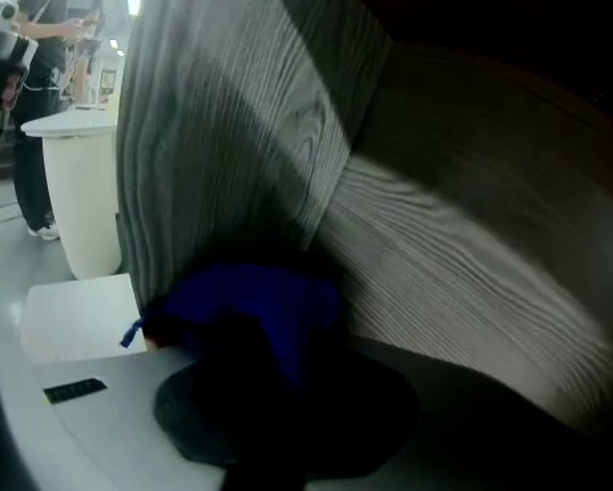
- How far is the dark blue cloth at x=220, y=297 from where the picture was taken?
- 10.0 cm.
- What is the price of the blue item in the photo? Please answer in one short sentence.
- The price of the blue item cannot be determined from the photo.
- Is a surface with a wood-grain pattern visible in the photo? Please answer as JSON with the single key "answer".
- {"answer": "yes"}
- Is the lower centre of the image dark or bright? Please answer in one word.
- Dark
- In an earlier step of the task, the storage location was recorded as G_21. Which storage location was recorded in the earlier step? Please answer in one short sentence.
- The recorded storage location was G_21.
